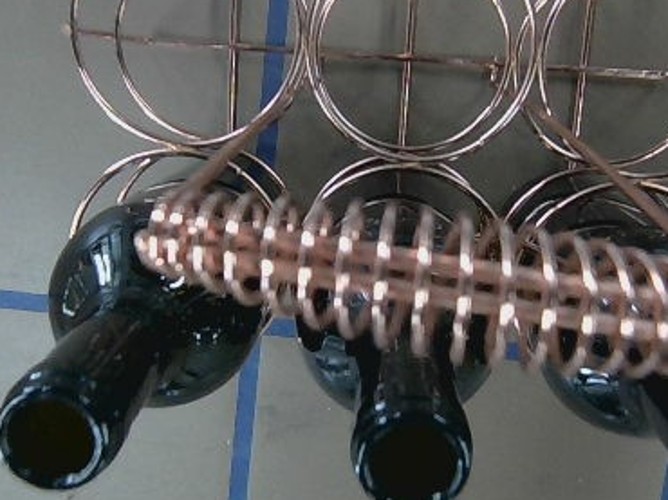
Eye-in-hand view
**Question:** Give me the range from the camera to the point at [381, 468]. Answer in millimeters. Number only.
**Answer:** 190

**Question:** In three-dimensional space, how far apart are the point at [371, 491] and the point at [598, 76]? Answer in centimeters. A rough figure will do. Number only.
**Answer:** 30

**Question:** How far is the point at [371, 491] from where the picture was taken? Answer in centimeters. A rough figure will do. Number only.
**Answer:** 19

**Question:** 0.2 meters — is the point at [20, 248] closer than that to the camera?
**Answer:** No.

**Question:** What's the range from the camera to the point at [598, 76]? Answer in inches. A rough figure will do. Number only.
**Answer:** 16

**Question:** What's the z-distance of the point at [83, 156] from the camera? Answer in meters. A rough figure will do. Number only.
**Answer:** 0.44

